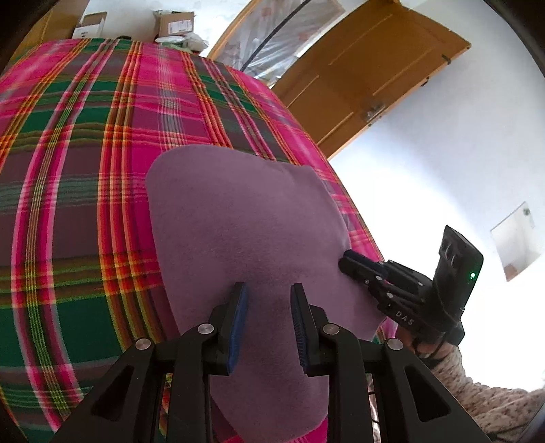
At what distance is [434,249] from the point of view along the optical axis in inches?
46.88

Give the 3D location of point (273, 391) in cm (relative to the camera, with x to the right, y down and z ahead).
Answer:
(0.1, 10.4, 9.8)

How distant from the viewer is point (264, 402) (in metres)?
0.093

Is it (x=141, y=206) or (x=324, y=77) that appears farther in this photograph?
(x=324, y=77)

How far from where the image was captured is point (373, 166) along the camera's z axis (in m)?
1.474

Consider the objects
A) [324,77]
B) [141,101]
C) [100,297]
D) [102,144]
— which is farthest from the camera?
[324,77]

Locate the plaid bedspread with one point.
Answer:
(85, 153)

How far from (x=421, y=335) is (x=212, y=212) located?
0.203 meters

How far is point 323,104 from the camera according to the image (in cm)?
144.2

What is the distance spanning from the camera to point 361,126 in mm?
1275

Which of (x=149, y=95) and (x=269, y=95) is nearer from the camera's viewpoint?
(x=149, y=95)

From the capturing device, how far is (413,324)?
13.6cm

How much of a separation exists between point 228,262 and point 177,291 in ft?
0.124

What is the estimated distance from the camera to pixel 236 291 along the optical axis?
0.109 m

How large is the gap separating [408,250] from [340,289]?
5.034 ft

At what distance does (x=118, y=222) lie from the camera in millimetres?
122

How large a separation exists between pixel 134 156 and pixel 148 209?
6.3 cm

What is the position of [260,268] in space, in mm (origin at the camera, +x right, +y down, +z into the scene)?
(-8, 32, 139)
